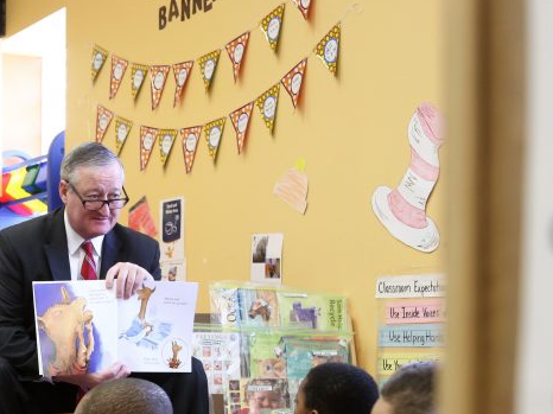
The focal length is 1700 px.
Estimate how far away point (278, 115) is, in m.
5.941
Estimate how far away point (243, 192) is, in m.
6.148
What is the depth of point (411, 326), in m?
5.321
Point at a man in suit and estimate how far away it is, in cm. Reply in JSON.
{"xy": [14, 341], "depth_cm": 489.6}
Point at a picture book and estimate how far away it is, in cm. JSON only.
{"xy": [113, 327], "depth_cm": 477.4}
